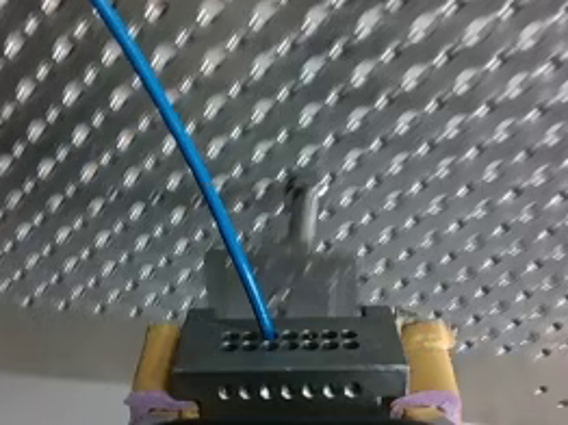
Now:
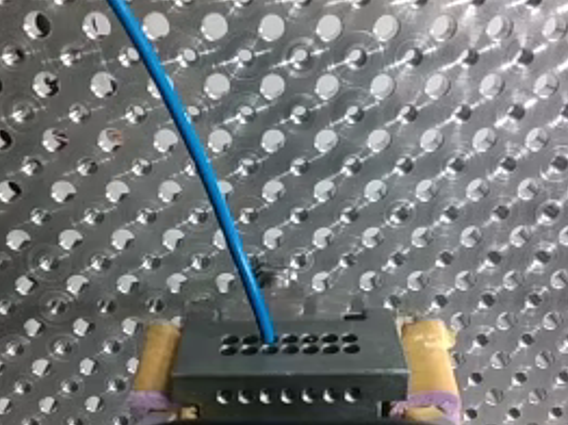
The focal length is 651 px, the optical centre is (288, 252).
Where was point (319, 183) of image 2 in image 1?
[357, 111]
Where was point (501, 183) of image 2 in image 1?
[532, 125]
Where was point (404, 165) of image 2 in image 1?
[439, 101]
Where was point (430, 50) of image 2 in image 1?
out of view
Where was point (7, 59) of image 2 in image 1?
out of view
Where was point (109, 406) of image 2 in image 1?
[164, 276]
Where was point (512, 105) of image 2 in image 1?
[553, 54]
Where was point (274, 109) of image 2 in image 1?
[319, 40]
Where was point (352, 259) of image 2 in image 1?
[382, 179]
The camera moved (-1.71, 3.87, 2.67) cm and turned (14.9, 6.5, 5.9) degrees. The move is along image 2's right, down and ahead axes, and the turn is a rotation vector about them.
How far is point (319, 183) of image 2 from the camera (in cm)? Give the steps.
In image 1: (357, 111)
Lens distortion: small
Without the rotation = (357, 111) rotated by (-14.9, -6.5, -5.9) degrees = (276, 280)
Parallax in y = 280 - 183 = 97 px
Pixels from centre = 280 - 252 = 28 px
Depth = (focal length * move down - pixels from centre * move ahead) / parallax = (651 * 3.87 - 28 * 2.67) / 97 = (2519.37 - 74.76) / 97 = 2444.61 / 97 = 25.2 cm
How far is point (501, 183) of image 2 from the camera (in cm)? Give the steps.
In image 1: (532, 125)
Lens distortion: small
Without the rotation = (532, 125) rotated by (-14.9, -6.5, -5.9) degrees = (442, 278)
Parallax in y = 278 - 183 = 95 px
Pixels from centre = 278 - 252 = 26 px
Depth = (focal length * move down - pixels from centre * move ahead) / parallax = (651 * 3.87 - 26 * 2.67) / 95 = (2519.37 - 69.42) / 95 = 2449.95 / 95 = 25.8 cm
